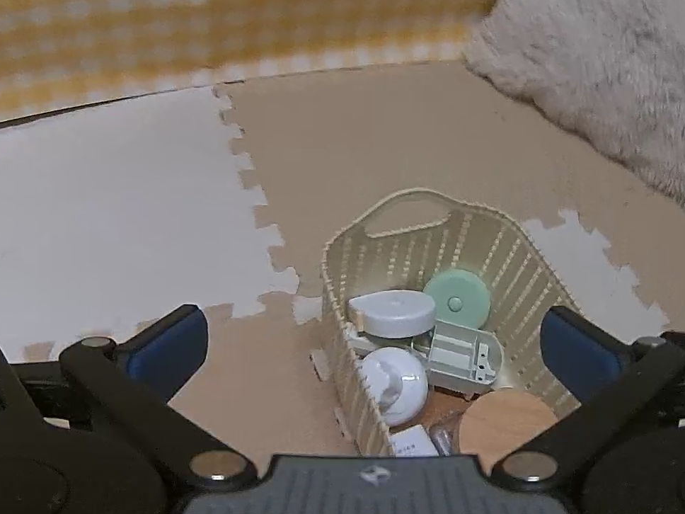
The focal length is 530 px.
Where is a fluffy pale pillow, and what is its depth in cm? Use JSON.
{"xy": [658, 3], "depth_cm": 46.3}
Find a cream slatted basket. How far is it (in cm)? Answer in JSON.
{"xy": [487, 238], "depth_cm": 35.1}
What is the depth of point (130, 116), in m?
0.51
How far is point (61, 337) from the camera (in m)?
0.32
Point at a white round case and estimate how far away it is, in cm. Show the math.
Position in the image: (392, 312)
Opposite edges: (352, 314), (435, 314)
Size in the image = 435 - 352 = 83 px
Actual size: about 5.4 cm
Depth = focal length * actual size / size in the image = 530 * 5.4 / 83 = 34.5 cm
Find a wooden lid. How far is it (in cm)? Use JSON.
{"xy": [507, 422], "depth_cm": 28.3}
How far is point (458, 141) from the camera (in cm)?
54.9
